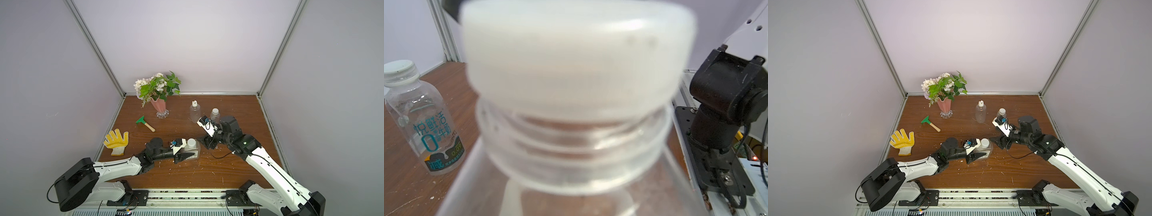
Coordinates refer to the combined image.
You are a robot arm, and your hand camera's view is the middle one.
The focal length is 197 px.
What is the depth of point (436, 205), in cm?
27.6
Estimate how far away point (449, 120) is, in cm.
29.8
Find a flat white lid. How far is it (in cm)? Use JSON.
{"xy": [397, 70], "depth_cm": 23.2}
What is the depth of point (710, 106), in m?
0.281
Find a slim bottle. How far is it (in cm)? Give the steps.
Location: (423, 117)
Edges: (389, 62), (455, 168)
Span in pixels = √((455 − 389)² + (168 − 62)²) = 125 px
Physical span ≈ 16.6 cm
Distance from the camera = focal length × physical span ÷ span in pixels = 197 × 16.6 ÷ 125 = 26.2 cm
